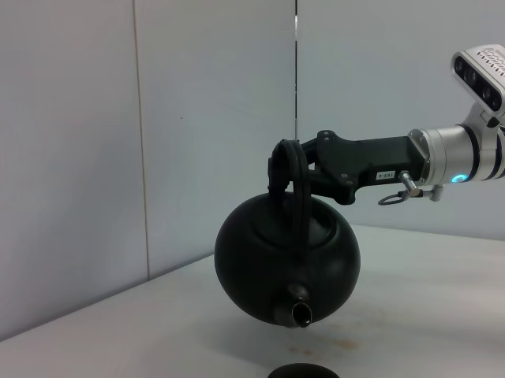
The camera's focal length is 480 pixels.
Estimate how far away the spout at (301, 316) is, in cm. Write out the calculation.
Actual size: about 1.7 cm
Edge pixels: (301, 302), (301, 326)
Size in the image = 326 - 302 = 24 px
Distance from the camera = focal length * actual size / size in the image = 480 * 1.7 / 24 = 34.0 cm
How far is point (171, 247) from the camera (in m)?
0.679
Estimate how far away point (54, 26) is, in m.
0.505
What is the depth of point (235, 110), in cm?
77.7
